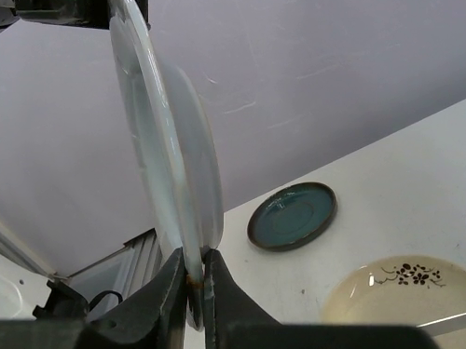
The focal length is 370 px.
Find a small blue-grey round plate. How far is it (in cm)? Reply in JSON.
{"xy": [293, 216], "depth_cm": 54.8}
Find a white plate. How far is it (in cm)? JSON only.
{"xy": [167, 118], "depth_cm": 10.7}
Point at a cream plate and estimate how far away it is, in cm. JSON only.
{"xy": [398, 289], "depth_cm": 36.6}
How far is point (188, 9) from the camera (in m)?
0.536
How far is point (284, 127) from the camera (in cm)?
63.2
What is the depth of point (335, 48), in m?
0.558
